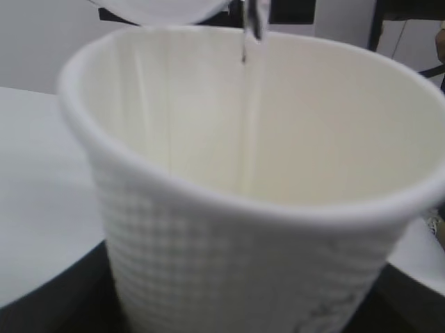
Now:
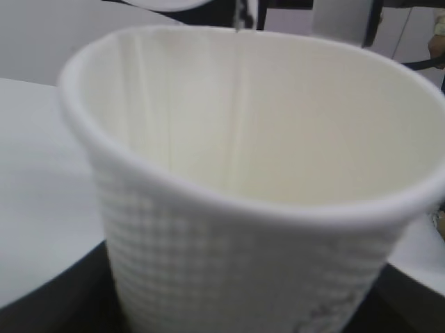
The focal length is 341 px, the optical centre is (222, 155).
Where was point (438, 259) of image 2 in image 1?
[437, 264]
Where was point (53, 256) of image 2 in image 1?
[55, 258]
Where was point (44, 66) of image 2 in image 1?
[46, 73]
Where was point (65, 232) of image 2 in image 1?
[68, 235]
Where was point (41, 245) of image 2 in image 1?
[43, 248]
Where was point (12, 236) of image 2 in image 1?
[14, 239]
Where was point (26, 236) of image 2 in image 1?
[29, 238]
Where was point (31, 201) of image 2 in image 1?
[34, 204]
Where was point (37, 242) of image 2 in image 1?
[40, 245]
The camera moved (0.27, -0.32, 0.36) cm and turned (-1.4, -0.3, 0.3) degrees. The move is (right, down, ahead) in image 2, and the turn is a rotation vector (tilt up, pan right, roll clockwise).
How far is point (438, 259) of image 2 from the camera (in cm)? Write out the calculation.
Same point in image 1: (437, 264)
Lens distortion: small
Without the rotation = (437, 264) rotated by (1.4, 0.3, -0.3) degrees = (438, 254)
Parallax in y = 254 - 259 = -5 px, too small to triangulate
Depth by eye ≈ 30.1 cm
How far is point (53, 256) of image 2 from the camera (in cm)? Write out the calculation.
Same point in image 1: (55, 258)
Lens distortion: small
Without the rotation = (55, 258) rotated by (1.4, 0.3, -0.3) degrees = (59, 250)
Parallax in x = 59 - 53 = 6 px, too small to triangulate
Depth by eye ≈ 24.1 cm
